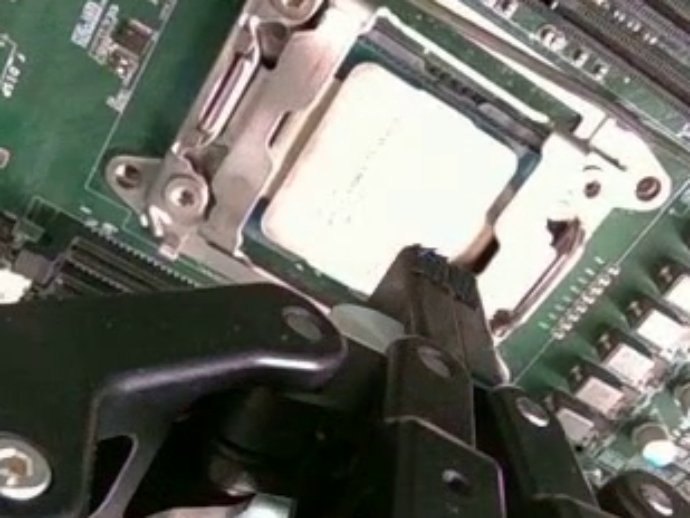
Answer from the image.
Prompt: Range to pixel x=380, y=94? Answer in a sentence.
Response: Relative to the camera, pixel x=380, y=94 sits at a depth of 173 mm.

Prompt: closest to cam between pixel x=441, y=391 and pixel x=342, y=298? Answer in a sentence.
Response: Of pixel x=441, y=391 and pixel x=342, y=298, the lower depth value goes to pixel x=441, y=391.

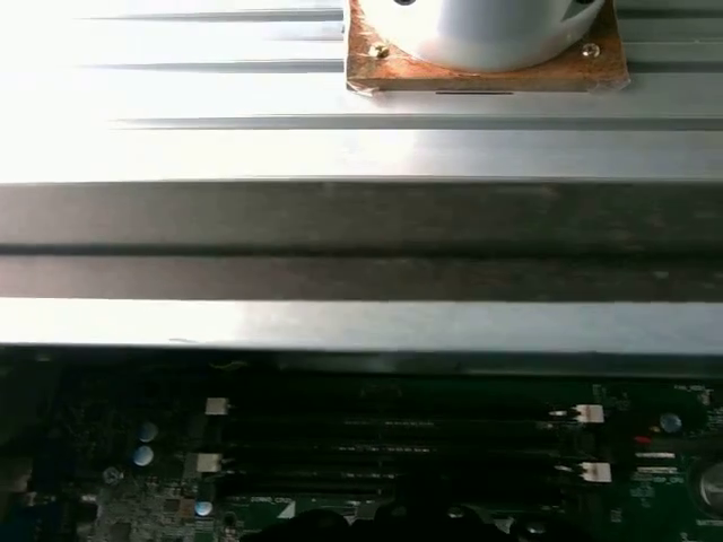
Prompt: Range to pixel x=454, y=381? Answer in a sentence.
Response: Relative to the camera, pixel x=454, y=381 sits at a depth of 188 mm.

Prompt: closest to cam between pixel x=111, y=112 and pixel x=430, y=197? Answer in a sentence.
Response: Of pixel x=111, y=112 and pixel x=430, y=197, the lower depth value goes to pixel x=430, y=197.

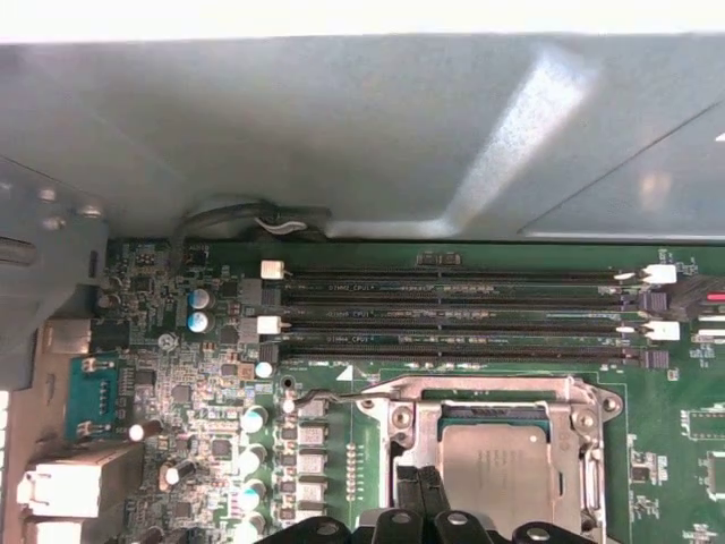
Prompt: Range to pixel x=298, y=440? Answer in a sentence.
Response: Relative to the camera, pixel x=298, y=440 sits at a depth of 170 mm.

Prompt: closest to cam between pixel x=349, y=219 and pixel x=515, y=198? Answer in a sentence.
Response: Of pixel x=349, y=219 and pixel x=515, y=198, the lower depth value goes to pixel x=515, y=198.

